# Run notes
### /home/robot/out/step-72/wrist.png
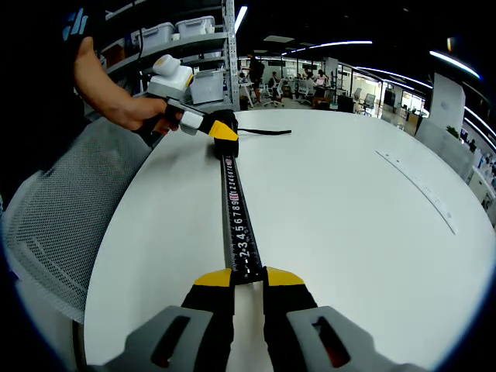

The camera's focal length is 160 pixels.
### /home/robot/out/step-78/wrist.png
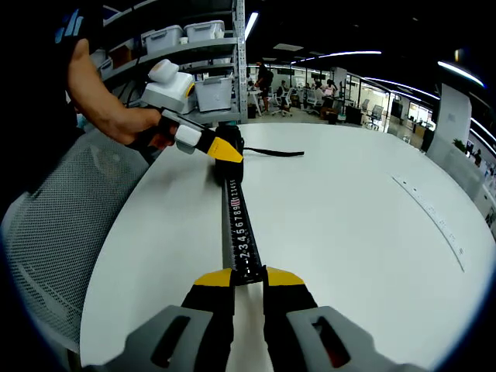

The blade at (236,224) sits 15.3 centimeters from the camera.
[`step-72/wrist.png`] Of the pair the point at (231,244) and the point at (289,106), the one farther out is the point at (289,106).
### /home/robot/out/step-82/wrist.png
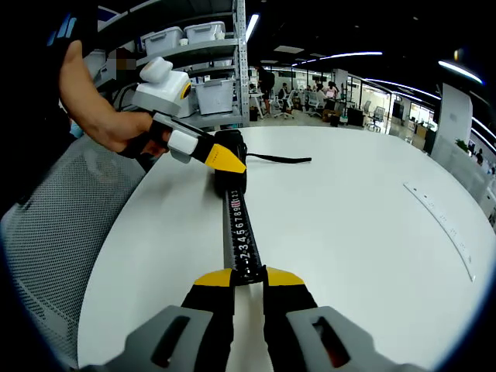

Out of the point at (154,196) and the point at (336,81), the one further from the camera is the point at (336,81).
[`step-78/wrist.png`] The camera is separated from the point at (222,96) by 106.6 centimeters.
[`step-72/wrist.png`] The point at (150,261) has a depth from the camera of 14.1 centimeters.
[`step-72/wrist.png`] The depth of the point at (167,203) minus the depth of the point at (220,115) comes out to -6.6 centimeters.
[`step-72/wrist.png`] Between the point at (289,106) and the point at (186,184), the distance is 461.1 centimeters.
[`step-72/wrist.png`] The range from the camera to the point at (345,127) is 46.3 centimeters.
